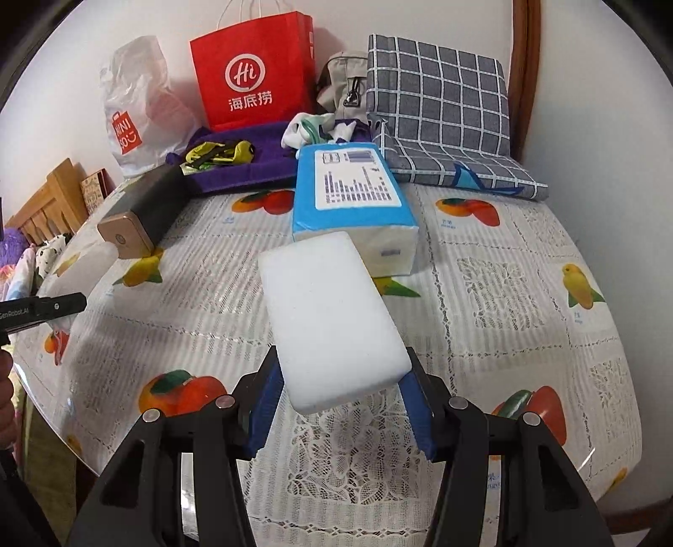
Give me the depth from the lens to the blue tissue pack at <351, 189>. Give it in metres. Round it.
0.19 metres
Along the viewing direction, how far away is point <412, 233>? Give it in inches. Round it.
7 inches
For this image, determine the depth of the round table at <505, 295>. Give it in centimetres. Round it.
20 centimetres
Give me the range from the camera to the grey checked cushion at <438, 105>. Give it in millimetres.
338 millimetres
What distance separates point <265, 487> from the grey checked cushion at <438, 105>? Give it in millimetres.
522 millimetres
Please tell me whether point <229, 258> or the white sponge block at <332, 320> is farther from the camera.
Point <229, 258>
